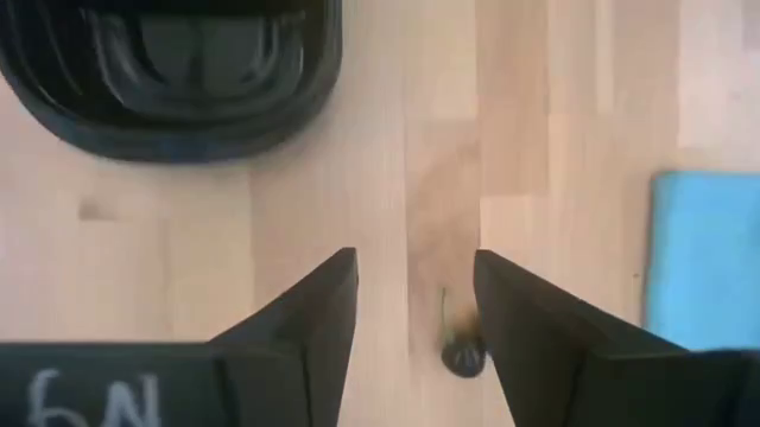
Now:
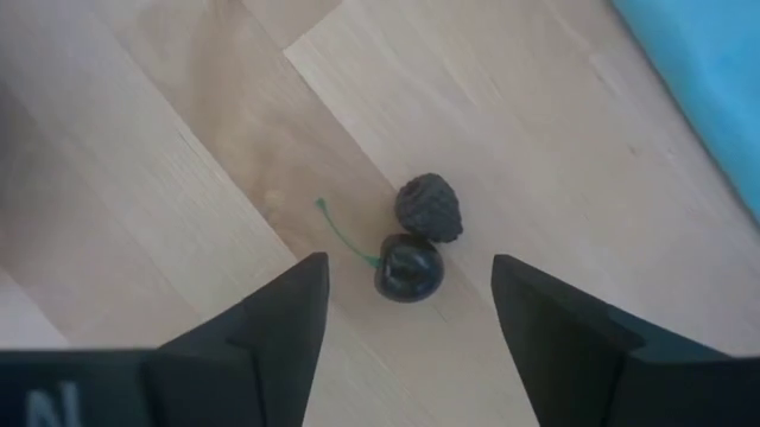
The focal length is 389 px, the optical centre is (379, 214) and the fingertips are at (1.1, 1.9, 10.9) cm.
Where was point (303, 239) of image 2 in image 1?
[418, 297]
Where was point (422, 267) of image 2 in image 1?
[474, 364]
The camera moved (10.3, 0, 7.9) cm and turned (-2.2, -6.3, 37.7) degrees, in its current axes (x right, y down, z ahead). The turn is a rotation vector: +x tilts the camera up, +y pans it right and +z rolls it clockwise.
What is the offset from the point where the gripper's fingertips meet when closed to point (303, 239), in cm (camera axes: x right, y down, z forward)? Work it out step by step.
Same point in image 1: (418, 297)
Lens distortion: small
Without the rotation = (418, 297) rotated by (2.2, 6.3, -37.7) degrees = (497, 229)
Shift in x = 497 − 303 = 194 px
Pixels from centre = 497 − 379 = 118 px
Depth = (focal length × move right − pixels from centre × move ahead) / shift = (389 × 10.3 − 118 × 7.9) / 194 = (4006.7 − 932.2) / 194 = 3074.5 / 194 = 15.8 cm
Right of the camera = (x − centre x) × depth / focal length = (303 − 379) × 15.8 / 389 = -3.1 cm
Down from the camera = (y − centre y) × depth / focal length = (239 − 214) × 15.8 / 389 = 1.0 cm
From the fingertips = (right, down, depth) − fingertips = (-3.1, 1.0, 15.8) − (1.1, 1.9, 10.9) = (-4.2, -0.9, 4.9) cm
Between the fingers? no
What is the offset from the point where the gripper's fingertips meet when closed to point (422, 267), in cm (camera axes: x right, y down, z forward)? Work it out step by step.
Same point in image 1: (474, 364)
Lens distortion: small
Without the rotation = (474, 364) rotated by (2.2, 6.3, -37.7) degrees = (587, 249)
Shift in x = 587 − 422 = 165 px
Pixels from centre = 587 − 379 = 208 px
Depth = (focal length × move right − pixels from centre × move ahead) / shift = (389 × 10.3 − 208 × 7.9) / 165 = (4006.7 − 1643.2) / 165 = 2363.5 / 165 = 14.3 cm
Right of the camera = (x − centre x) × depth / focal length = (422 − 379) × 14.3 / 389 = 1.6 cm
Down from the camera = (y − centre y) × depth / focal length = (267 − 214) × 14.3 / 389 = 1.9 cm
From the fingertips = (right, down, depth) − fingertips = (1.6, 1.9, 14.3) − (1.1, 1.9, 10.9) = (0.5, 0.0, 3.4) cm
Between the fingers? no
